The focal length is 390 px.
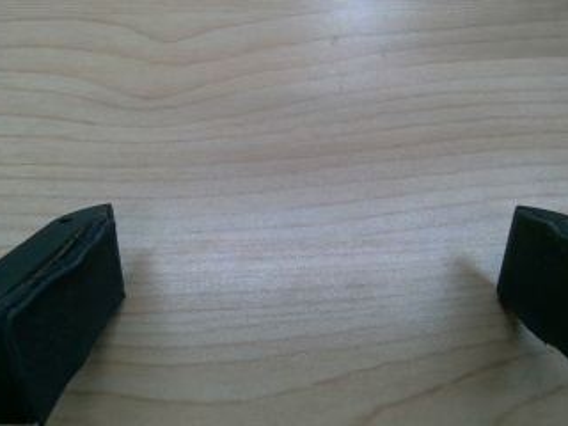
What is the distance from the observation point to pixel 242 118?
118mm

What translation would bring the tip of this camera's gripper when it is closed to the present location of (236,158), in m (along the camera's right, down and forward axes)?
(-0.020, -0.018, 0.000)

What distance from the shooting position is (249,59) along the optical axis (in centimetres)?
12.8

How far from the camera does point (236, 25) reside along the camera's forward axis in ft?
0.439

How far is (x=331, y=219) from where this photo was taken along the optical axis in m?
0.105

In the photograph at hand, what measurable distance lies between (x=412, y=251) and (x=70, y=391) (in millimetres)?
89

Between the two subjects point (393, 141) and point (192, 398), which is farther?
point (393, 141)

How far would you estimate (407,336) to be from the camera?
0.093 metres

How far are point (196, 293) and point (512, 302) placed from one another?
2.95 inches

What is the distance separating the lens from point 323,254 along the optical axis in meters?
0.101

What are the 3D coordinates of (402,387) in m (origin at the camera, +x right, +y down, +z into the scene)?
(0.027, 0.040, 0.088)

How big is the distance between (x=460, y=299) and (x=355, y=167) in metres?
0.044

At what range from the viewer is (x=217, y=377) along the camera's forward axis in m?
0.088

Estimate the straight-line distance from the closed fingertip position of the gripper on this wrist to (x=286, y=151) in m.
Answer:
0.021

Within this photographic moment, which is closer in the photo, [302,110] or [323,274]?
[323,274]

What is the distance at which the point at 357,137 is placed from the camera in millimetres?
116

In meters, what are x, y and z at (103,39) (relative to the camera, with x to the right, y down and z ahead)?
(-0.062, -0.060, 0.130)

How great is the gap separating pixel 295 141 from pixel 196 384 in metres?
0.071

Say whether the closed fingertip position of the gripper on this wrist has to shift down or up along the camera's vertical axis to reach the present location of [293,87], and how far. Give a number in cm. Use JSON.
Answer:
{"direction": "up", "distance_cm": 4.2}

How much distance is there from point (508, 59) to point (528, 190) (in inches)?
1.96

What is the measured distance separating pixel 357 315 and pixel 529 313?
36mm

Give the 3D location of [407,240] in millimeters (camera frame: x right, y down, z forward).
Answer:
(33, 7, 103)

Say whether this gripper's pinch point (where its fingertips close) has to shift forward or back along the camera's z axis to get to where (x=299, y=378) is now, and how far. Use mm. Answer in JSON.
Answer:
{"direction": "back", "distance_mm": 24}

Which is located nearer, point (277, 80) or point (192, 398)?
point (192, 398)

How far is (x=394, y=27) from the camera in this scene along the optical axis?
0.443 feet
